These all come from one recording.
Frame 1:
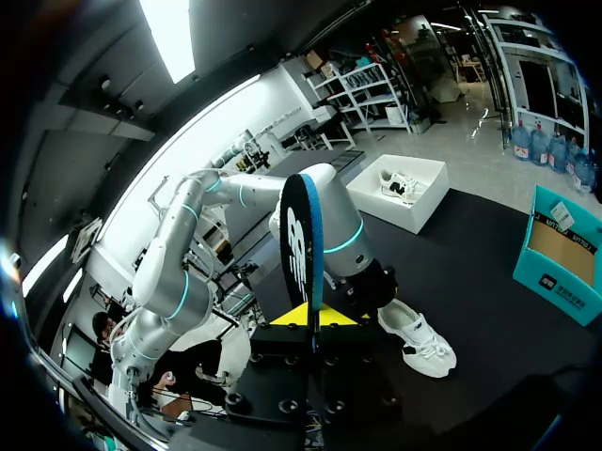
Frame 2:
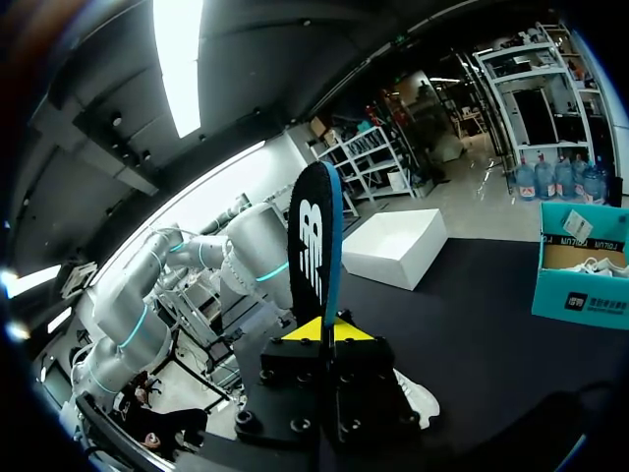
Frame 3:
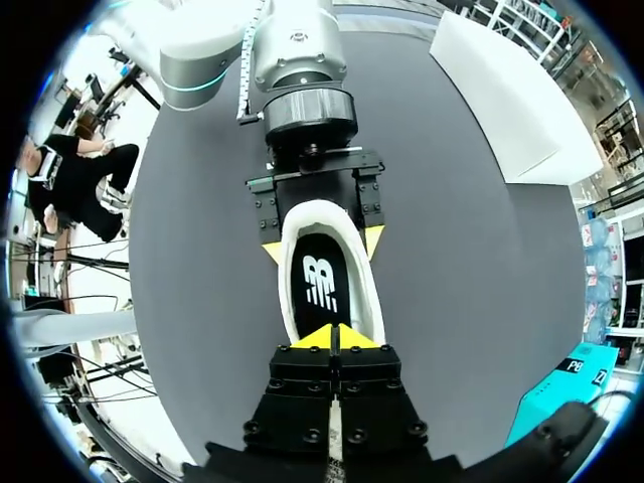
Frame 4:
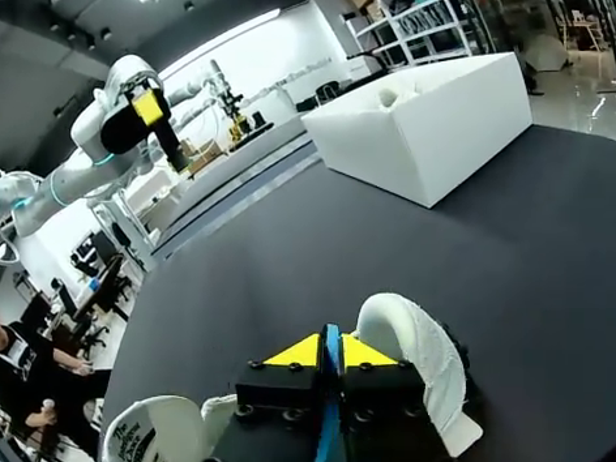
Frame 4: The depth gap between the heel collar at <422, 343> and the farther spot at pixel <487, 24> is 7 feet.
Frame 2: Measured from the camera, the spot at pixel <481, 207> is 7 feet away.
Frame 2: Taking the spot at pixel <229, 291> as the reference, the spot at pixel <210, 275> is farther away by 7 feet.
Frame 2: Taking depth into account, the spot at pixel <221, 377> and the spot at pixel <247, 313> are 3 feet apart.
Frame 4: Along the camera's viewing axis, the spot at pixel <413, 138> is 1 foot out.
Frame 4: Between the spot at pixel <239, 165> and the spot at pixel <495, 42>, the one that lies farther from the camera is the spot at pixel <495, 42>.
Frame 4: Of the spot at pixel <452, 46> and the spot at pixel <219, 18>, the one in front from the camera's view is the spot at pixel <452, 46>.
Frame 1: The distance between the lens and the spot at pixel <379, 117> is 13 feet.
